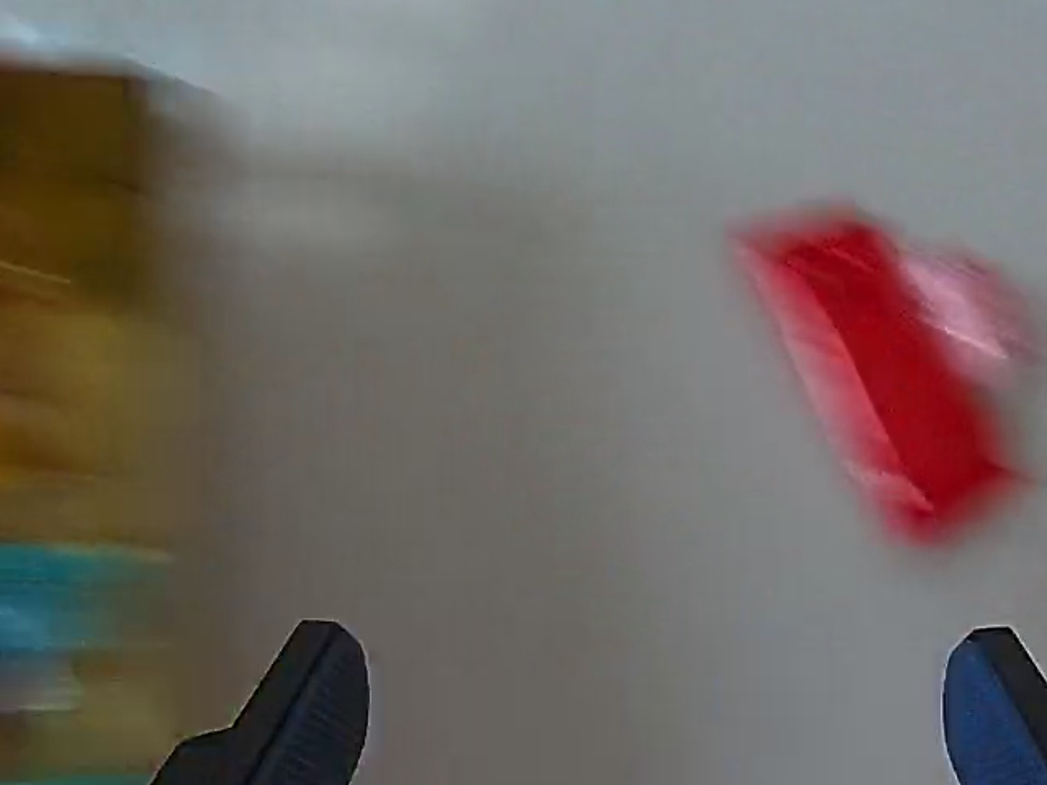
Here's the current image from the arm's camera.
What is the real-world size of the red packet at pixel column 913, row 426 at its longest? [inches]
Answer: approx. 4.4 inches
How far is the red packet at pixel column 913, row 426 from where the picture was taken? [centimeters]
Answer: approx. 30.6 centimeters
